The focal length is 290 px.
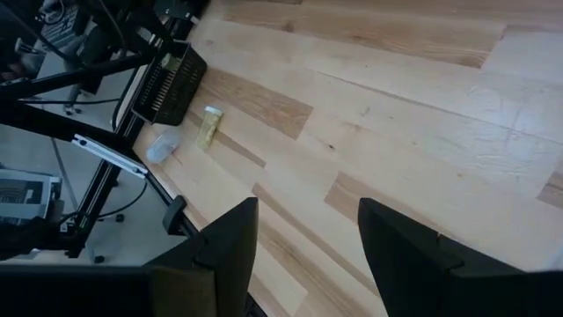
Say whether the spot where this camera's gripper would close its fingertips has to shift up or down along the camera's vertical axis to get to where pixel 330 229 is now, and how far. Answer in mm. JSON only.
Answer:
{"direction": "down", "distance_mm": 54}

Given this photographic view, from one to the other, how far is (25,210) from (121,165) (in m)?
2.29

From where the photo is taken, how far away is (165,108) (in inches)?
19.80

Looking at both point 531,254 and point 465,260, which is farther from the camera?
point 531,254

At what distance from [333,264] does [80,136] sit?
1.772 ft

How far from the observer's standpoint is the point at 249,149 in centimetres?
40.5

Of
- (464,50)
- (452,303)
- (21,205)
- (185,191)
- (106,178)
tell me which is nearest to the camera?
(452,303)

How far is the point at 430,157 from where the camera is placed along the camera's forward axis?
0.850ft

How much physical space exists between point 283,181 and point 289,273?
0.11 metres

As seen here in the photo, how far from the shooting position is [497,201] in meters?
0.22

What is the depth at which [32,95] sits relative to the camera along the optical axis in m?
0.49

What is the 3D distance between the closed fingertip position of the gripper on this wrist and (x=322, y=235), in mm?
206

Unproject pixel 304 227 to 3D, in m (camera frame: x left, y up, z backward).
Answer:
(-0.026, -0.075, -0.318)

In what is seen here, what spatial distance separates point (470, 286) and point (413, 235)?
2.2cm

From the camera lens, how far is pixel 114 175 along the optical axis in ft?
2.08

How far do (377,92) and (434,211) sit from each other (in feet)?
0.44

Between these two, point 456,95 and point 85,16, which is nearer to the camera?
point 456,95

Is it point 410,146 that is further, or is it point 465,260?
point 410,146

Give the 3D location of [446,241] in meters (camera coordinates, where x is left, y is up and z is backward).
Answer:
(-0.041, -0.020, -0.070)

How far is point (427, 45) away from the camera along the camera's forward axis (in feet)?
0.94

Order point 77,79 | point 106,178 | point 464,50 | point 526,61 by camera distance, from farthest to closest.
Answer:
point 106,178, point 77,79, point 464,50, point 526,61

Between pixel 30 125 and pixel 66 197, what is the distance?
2518 millimetres

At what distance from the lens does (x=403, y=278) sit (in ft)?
0.24

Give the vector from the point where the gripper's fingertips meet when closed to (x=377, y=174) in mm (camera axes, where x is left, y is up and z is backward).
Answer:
(-86, 4, -175)

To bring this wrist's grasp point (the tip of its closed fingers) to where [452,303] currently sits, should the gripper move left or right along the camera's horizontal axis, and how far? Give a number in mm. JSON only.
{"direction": "right", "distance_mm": 23}

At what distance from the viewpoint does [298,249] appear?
0.32 meters

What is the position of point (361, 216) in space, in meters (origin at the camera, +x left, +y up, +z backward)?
(-0.029, -0.020, -0.103)
